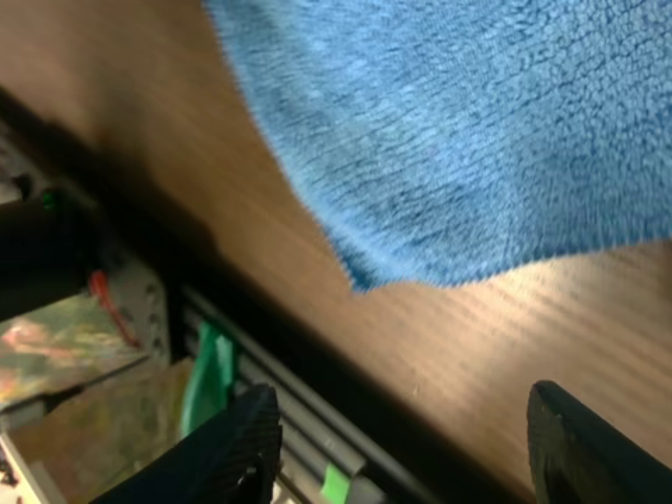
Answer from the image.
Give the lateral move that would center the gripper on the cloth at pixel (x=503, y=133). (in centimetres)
Should be 2.8 centimetres right.

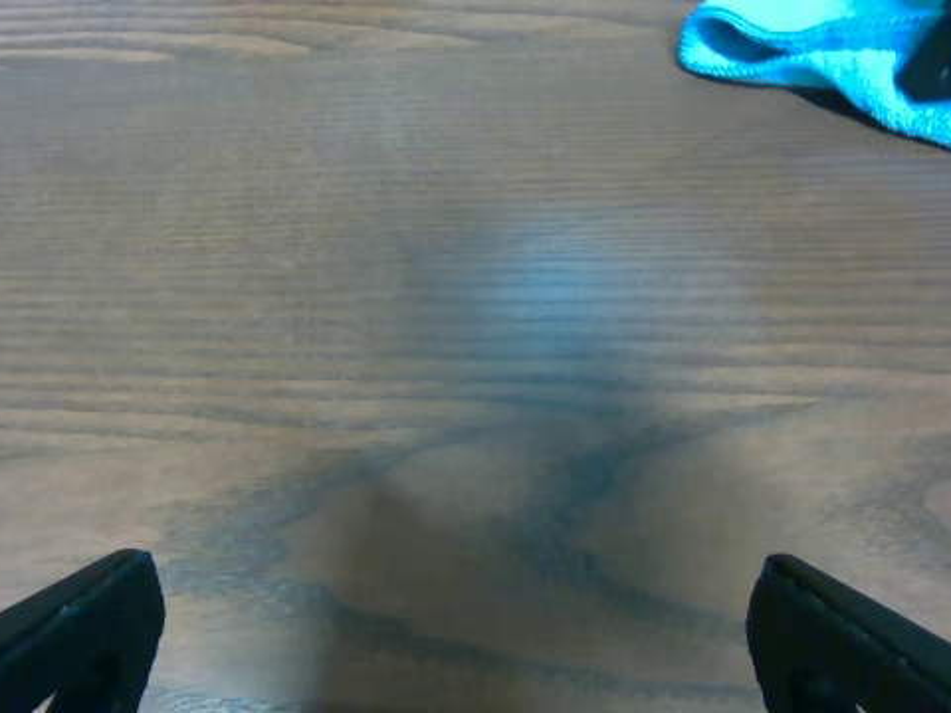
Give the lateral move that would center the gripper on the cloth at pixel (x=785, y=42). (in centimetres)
Should be 14.0 centimetres right.

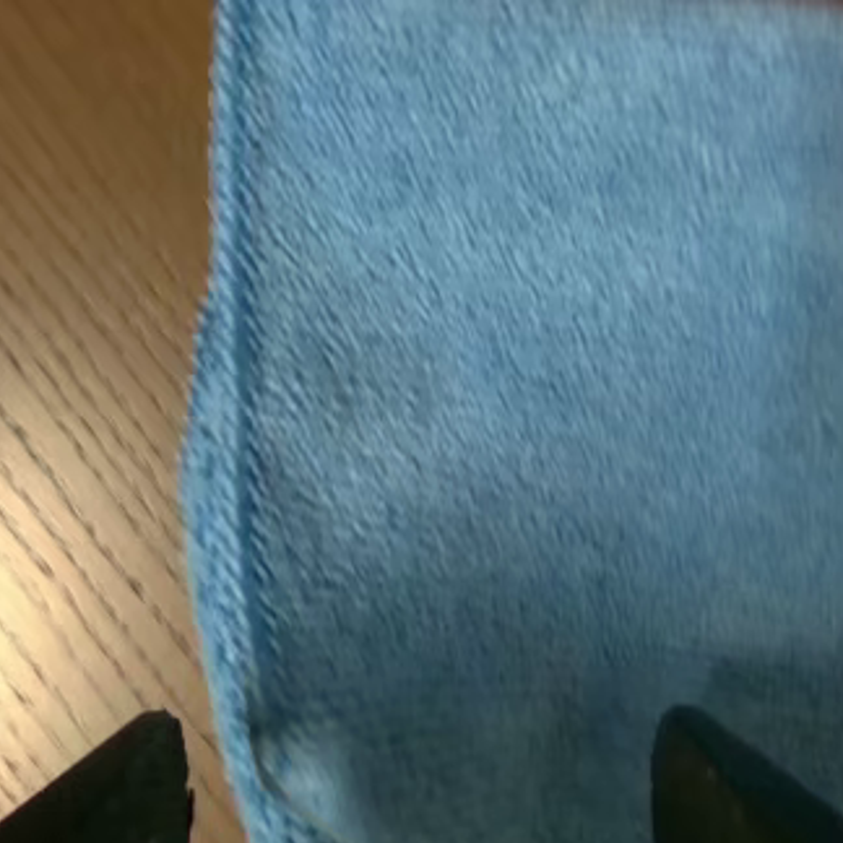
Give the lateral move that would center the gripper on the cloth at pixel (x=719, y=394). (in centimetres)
Should be 4.4 centimetres right.

